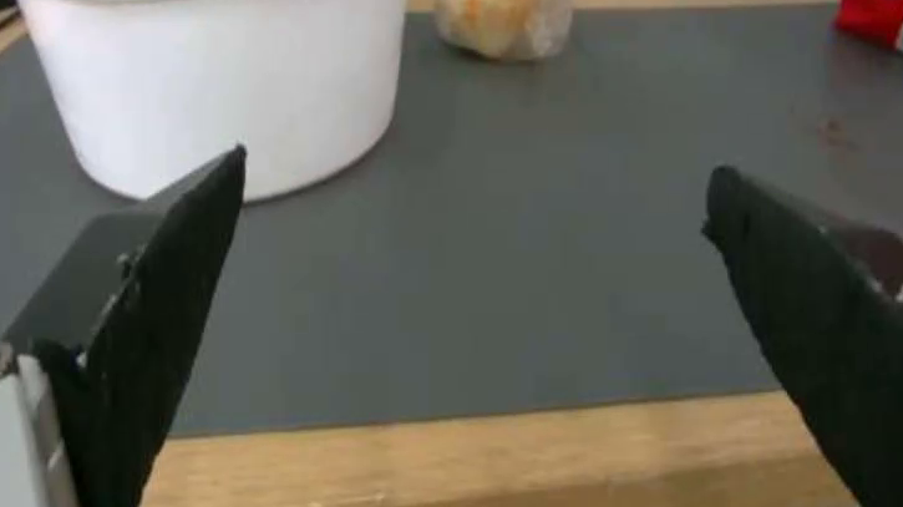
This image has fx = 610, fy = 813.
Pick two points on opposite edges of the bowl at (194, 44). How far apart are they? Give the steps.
Real size: about 18.1 cm
Edges: (34, 44), (401, 44)
Size in the image = 401 - 34 = 367 px
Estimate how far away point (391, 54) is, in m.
0.34
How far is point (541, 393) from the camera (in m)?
0.22
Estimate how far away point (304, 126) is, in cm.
30.3
